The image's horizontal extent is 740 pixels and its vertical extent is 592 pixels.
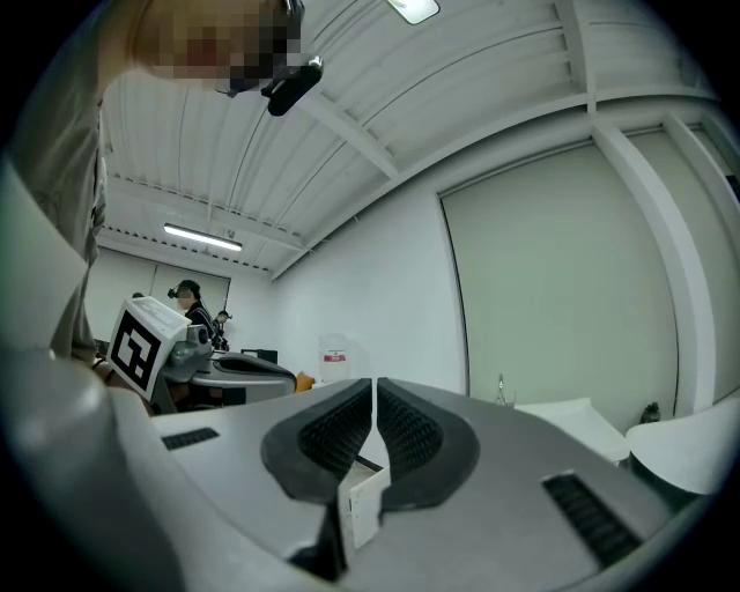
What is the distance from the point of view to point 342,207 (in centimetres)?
200.0

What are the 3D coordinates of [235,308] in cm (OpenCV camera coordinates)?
(-309.7, 29.8, 338.0)

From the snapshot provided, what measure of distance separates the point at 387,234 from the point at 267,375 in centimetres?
166.3

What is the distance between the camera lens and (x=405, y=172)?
138.9cm

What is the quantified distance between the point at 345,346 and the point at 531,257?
1.68m

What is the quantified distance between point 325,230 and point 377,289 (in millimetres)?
1240

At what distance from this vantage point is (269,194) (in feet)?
5.84

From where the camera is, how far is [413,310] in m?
1.31

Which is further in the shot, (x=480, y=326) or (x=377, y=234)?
(x=377, y=234)

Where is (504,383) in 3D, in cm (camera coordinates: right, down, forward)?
(84.9, 56.4, 88.5)

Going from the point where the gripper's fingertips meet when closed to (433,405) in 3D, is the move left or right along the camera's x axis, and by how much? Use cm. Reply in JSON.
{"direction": "right", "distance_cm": 3.5}

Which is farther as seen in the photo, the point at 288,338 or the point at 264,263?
the point at 264,263

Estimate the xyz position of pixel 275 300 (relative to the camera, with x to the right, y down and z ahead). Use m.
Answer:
(-2.333, 0.122, 3.943)

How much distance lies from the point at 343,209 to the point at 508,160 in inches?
68.77

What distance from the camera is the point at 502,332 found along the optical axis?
970 millimetres

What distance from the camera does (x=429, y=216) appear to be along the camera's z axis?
134.8 cm

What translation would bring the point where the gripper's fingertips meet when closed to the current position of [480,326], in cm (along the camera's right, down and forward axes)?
(75.4, 16.4, 97.0)

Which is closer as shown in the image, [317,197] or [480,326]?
[480,326]

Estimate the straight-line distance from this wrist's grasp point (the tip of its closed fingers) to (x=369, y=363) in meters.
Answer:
1.51

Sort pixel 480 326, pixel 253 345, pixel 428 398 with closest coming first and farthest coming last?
pixel 428 398, pixel 480 326, pixel 253 345

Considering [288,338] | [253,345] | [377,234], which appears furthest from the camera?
[253,345]

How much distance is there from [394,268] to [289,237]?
6.393 ft

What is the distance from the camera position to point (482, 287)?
3.662 ft

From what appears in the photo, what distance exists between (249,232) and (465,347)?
2.91 metres

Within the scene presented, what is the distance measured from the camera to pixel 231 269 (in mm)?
3449

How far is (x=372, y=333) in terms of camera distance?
1.55 meters

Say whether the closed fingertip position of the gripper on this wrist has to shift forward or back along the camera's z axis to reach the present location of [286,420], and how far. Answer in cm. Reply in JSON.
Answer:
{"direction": "back", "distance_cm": 5.0}
